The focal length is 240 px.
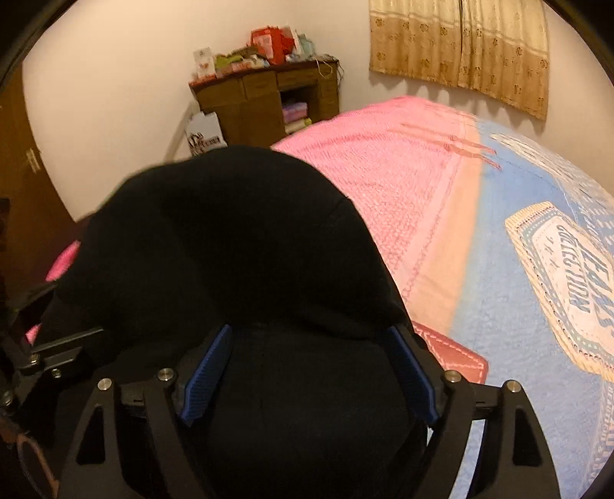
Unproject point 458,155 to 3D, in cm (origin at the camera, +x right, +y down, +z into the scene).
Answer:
(27.8, -20.6, 34.7)

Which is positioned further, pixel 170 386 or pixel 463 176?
pixel 463 176

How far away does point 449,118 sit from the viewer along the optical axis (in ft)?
1.914

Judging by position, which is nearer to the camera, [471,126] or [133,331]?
[133,331]

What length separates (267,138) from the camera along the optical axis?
1.359m

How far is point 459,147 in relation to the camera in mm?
378

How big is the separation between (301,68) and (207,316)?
1.822m

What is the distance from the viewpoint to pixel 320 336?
11.8cm

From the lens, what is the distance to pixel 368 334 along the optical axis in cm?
11.7

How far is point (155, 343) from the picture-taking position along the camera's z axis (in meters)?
0.107

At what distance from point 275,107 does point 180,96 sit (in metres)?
0.709

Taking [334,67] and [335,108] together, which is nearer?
[334,67]

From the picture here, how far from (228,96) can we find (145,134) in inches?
25.27

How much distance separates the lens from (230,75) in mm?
934

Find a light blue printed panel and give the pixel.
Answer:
(517, 276)

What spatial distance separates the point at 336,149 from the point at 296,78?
4.804ft

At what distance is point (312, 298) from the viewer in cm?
11.9

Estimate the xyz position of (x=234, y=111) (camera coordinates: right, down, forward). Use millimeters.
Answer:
(-431, -881, 1112)

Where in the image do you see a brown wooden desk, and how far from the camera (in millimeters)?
(264, 96), 1173 millimeters
